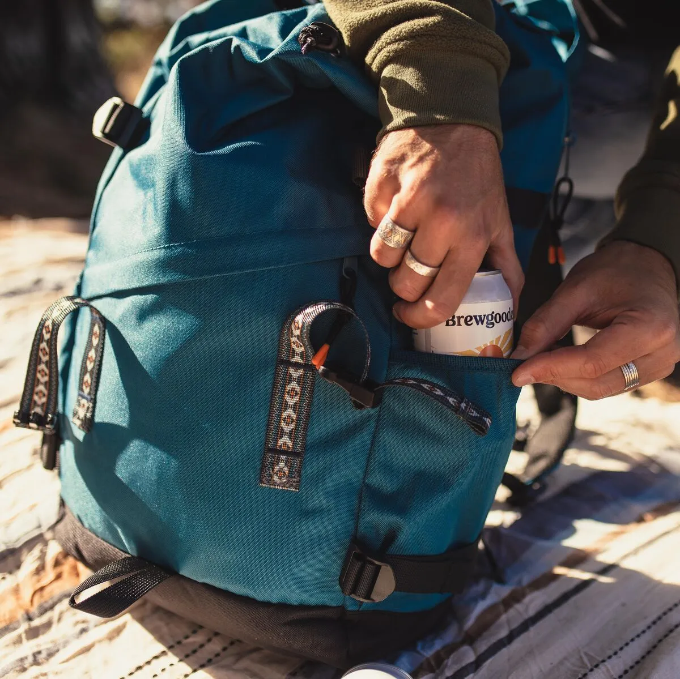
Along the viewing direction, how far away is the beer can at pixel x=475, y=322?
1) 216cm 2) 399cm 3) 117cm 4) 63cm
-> 4) 63cm
